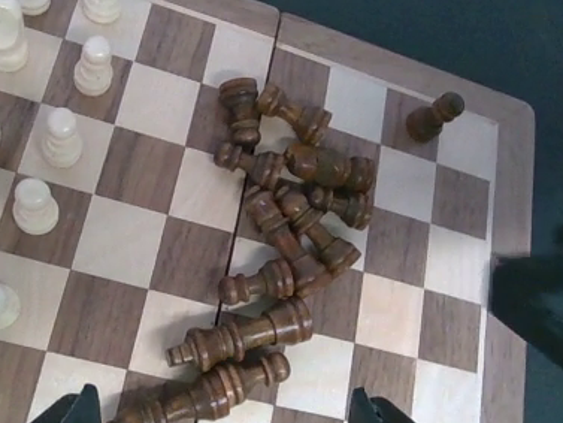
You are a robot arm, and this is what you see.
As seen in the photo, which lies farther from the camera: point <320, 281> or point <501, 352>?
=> point <501, 352>
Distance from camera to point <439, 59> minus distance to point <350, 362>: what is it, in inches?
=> 3.8 in
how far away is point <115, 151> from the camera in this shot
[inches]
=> 9.0 in
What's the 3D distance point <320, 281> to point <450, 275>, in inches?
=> 2.9 in
